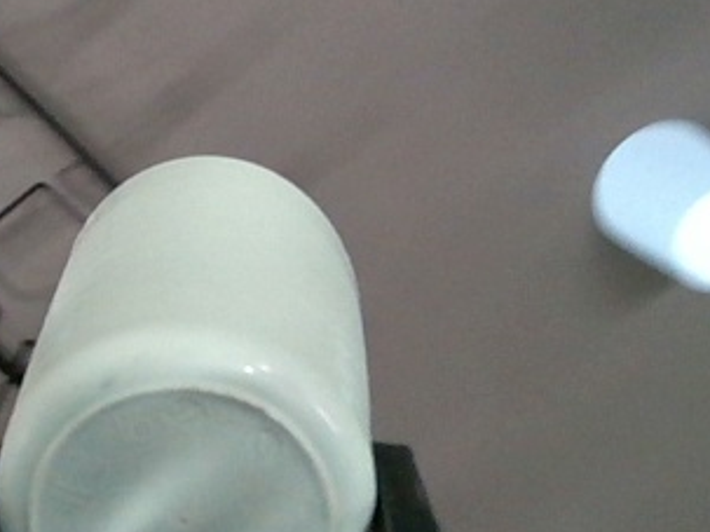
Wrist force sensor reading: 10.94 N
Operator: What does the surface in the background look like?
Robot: It is a plain, greyish-brown surface with some soft streaks or creases.
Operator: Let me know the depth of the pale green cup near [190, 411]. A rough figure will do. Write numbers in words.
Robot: one hundred twenty-six millimetres
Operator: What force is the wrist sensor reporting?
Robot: The wrist sensor is reporting 10.94 N.
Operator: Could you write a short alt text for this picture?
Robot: A pale, glossy cup seen from its base up close, with a blurry light blue object off to the right on a greyish-brown surface.
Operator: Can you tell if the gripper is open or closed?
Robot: No, too little of it is visible
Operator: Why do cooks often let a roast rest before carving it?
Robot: Resting helps the meat hold on to its juices, so less runs out when it is cut.
